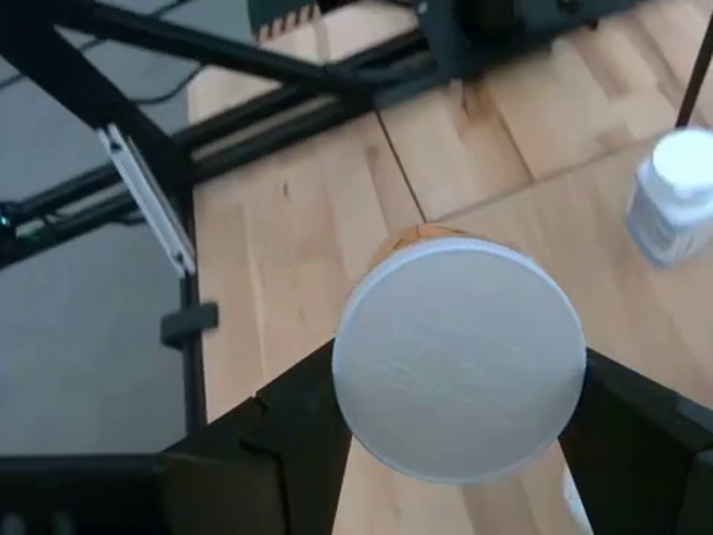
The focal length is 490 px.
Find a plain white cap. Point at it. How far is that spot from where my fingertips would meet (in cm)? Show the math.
Where the fingertips would meet: pixel (458, 355), depth ~ 10.9 cm
Plain white cap: pixel (459, 364), depth ~ 8.2 cm
Ahead = object depth - fingertip depth = 8.2 - 10.9 = -2.7 cm
Right of the fingertips ~ -0.2 cm
Down from the fingertips ~ -0.3 cm
Straight-line distance = sqrt(ahead**2 + right**2 + down**2) = sqrt((-2.7)**2 + (-0.2)**2 + (-0.3)**2) = 2.7 cm
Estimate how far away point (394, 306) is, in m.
0.080
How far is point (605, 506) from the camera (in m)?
0.081
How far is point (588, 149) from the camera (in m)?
0.422
